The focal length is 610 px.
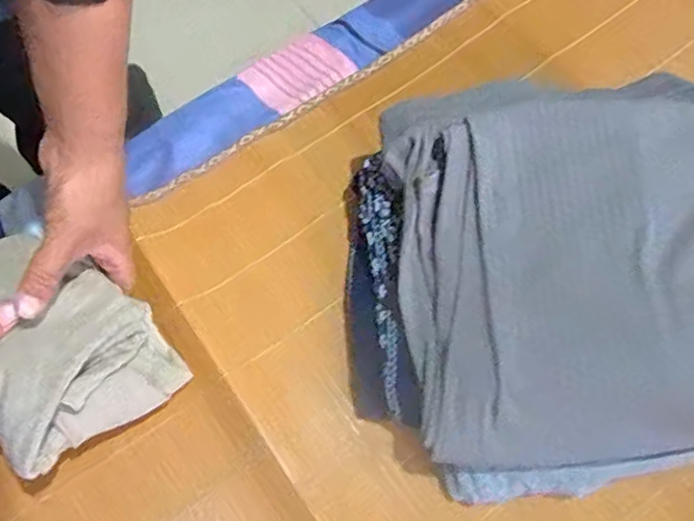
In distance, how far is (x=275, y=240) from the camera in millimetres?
544

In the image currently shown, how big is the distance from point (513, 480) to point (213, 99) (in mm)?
431

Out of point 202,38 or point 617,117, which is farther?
point 202,38

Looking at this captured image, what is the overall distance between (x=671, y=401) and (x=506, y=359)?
0.107 metres

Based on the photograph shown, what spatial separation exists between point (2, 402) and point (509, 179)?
0.381 m

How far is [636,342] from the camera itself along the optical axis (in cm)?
43.7

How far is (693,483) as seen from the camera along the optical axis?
20.07 inches

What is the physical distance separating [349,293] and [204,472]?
18.4 cm

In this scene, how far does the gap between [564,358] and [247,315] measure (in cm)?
24.2

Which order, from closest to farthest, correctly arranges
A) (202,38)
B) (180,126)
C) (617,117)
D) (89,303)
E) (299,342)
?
(89,303) < (617,117) < (299,342) < (180,126) < (202,38)

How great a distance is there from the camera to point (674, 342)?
432 mm

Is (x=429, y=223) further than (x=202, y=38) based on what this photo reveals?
No

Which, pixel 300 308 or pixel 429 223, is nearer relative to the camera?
pixel 429 223

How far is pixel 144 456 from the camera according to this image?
1.559 ft

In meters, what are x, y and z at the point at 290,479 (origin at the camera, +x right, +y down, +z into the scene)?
(-0.043, 0.161, 0.462)

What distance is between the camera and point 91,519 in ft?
1.502

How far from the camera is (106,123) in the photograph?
0.366m

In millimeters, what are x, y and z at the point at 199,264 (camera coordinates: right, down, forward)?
(-128, 3, 517)

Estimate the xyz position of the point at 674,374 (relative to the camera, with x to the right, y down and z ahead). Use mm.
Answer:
(214, 74, 434)

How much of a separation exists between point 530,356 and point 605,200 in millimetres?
123

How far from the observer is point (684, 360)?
0.432 meters

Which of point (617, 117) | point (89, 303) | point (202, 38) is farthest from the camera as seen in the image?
point (202, 38)

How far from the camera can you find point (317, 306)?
0.527m
